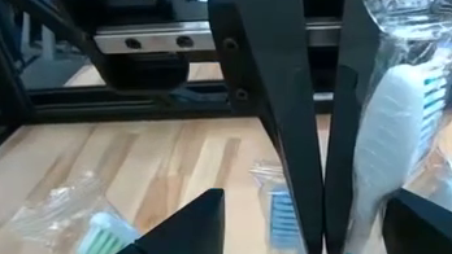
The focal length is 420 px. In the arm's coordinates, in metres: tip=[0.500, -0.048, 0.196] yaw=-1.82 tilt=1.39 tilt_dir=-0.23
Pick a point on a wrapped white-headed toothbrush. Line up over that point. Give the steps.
Wrapped white-headed toothbrush: at (400, 114)
Spot straight below the gripper: (311, 219)
Offset right in the picture ≈ 0.021 m
Offset up in the picture ≈ -0.002 m
Picture right, in the arm's axes = (cos(yaw), sin(yaw)) = (cos(-1.82), sin(-1.82)) = (-0.247, -0.969)
Picture up, in the arm's axes = (-sin(yaw), cos(yaw)) = (0.969, -0.247)
Move = offset right × picture right + offset up × picture up = 0.021 × (-0.247, -0.969) + (-0.002) × (0.969, -0.247) = (-0.007, -0.020) m
New position = tip + move = (0.500, -0.048) + (-0.007, -0.020) = (0.493, -0.068) m
Distance to move = √((-0.007)² + (-0.020)²) = 0.021 m
Lined up to begin with (within 0.02 m)? 0.021 ≥ 0.02, so no
